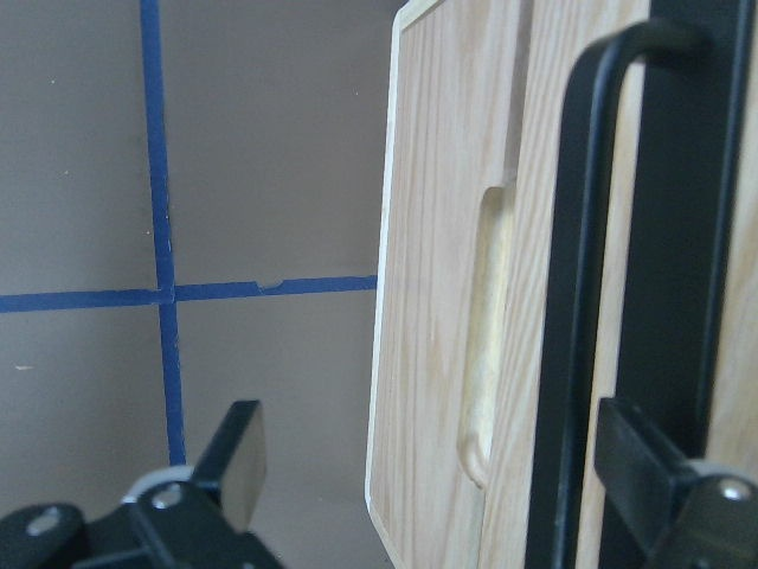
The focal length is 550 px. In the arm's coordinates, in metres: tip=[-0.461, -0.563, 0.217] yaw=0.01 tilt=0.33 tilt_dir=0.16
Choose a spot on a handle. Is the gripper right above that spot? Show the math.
Handle: pixel (667, 44)
Spot straight below the gripper: (308, 294)
Gap right in the image ≈ 0.048 m
Gap up in the image ≈ 0.097 m
Image right, in the arm's axes = (cos(yaw), sin(yaw)) = (cos(0.01), sin(0.01)) = (1.000, 0.010)
Image up, in the arm's axes = (-sin(yaw), cos(yaw)) = (-0.010, 1.000)
Move = gap right · image right + gap up · image up = 0.048 · (1.000, 0.010) + 0.097 · (-0.010, 1.000) = (0.047, 0.097) m
New position = tip + move = (-0.461, -0.563) + (0.047, 0.097) = (-0.414, -0.466) m
Length of the move = √(0.047² + 0.097²) = 0.108 m
Lined up (within 0.02 m)? 0.108 ≥ 0.02, so no
